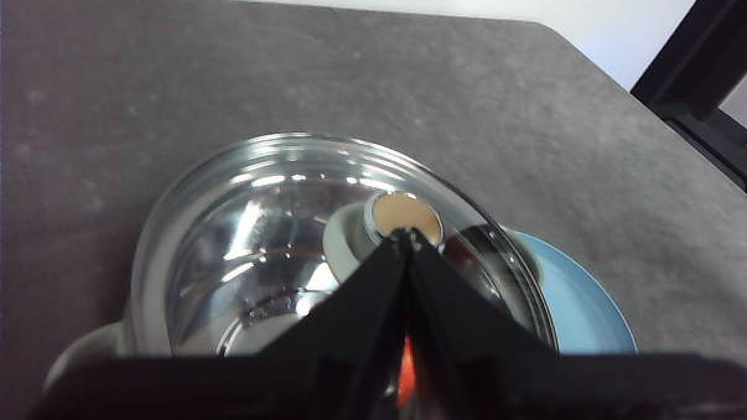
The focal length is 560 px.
(1) If the gripper shifted slightly right, as seen from its camera, would its distance to the lid at [248, 245] become smaller or larger?
a: smaller
b: larger
Solution: b
(2) Sliding the lid at [248, 245] away from the knob at [399, 216]? Push it right or left, as the camera sees it?
a: left
b: right
Solution: a
